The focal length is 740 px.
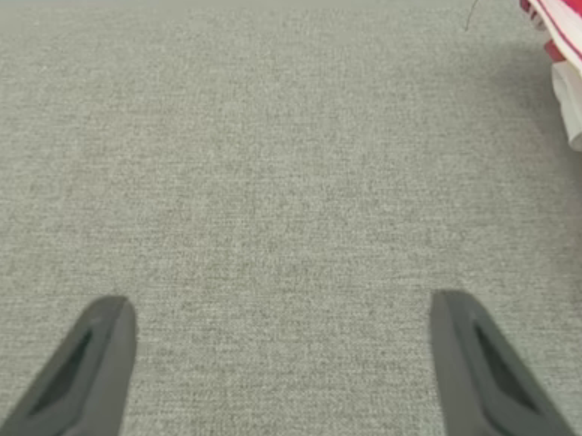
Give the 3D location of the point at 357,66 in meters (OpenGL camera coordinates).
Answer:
(0.029, 0.065, -0.330)

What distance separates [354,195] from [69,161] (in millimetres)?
107

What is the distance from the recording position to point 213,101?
1.009 feet

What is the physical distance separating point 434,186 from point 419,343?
0.071 meters

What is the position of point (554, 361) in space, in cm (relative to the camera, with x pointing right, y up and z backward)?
(7.1, -3.9, -20.1)

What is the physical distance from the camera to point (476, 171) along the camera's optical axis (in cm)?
26.5

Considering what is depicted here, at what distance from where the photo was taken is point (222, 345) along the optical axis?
8.16 inches

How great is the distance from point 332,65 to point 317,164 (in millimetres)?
80

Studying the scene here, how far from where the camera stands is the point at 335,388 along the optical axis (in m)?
0.196

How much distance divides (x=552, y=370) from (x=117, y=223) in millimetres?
141

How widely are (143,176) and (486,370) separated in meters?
0.196

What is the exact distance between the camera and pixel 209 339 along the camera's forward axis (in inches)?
8.23

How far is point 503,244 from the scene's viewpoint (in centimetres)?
23.6

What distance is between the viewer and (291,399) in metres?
0.194

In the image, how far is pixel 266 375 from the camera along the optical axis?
0.654ft

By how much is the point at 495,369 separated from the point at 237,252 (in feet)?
0.486

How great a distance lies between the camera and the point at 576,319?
0.212 meters

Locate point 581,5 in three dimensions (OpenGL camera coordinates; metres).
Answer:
(0.103, 0.075, -0.272)
